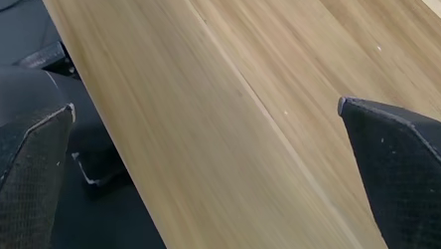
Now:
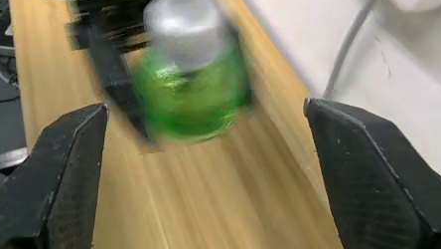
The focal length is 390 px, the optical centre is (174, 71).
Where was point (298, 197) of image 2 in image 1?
[400, 13]
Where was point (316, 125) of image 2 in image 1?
on the gripper
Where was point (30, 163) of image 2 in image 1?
on the gripper
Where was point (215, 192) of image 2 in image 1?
[298, 28]
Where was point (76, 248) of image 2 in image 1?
on the gripper
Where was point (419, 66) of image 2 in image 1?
out of view
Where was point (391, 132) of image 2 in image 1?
on the gripper
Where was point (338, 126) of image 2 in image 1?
on the gripper
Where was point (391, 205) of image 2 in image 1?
on the gripper
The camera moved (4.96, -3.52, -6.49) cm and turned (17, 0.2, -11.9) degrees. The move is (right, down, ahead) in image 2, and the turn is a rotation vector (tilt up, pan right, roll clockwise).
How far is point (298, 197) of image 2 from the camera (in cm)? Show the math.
Same point in image 1: (400, 13)
Lens distortion: small
Without the rotation = (400, 13) rotated by (-17, -0.2, 11.9) degrees = (397, 178)
Parallax in x = 397 - 298 = 99 px
Pixels from centre = 397 - 174 = 223 px
Depth = (focal length * move right - pixels from centre * move ahead) / parallax = (390 * 4.96 - 223 * (-6.49)) / 99 = (1934.4 - (-1447.27)) / 99 = 3381.67 / 99 = 34.2 cm
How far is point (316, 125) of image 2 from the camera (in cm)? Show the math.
Same point in image 1: it moves with the camera, so can't triangulate
Depth: about 10.0 cm
